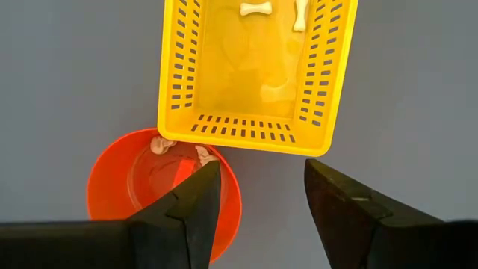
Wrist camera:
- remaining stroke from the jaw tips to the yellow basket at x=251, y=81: 11.0 centimetres
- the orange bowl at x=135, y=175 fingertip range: 15.1 centimetres
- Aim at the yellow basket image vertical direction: up
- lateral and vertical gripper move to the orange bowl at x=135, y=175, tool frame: 10.3 centimetres to the left and 5.6 centimetres down
